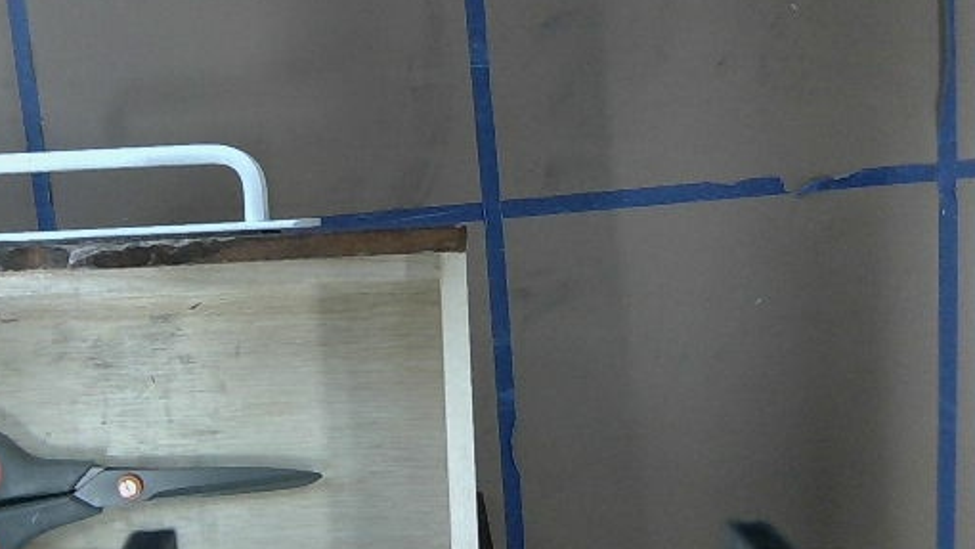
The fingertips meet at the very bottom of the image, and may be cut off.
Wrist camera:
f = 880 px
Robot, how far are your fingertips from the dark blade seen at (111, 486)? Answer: 259mm
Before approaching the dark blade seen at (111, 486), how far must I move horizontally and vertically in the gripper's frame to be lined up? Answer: left: 126mm, then down: 76mm
